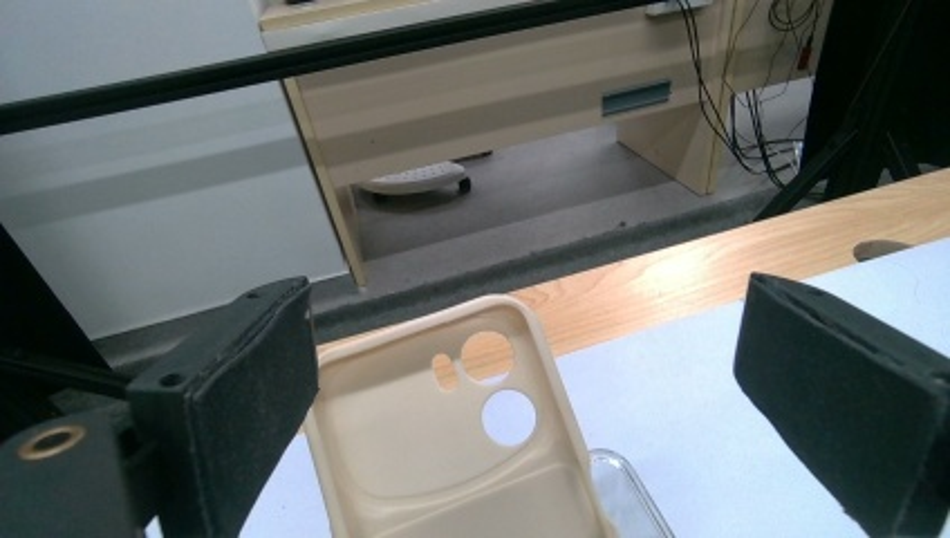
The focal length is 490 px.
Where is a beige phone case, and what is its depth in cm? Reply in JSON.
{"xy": [449, 447], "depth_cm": 16.1}
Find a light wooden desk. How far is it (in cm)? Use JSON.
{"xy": [505, 101], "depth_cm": 129.2}
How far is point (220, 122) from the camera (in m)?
1.111
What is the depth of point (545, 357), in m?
0.161
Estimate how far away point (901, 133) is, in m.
1.184
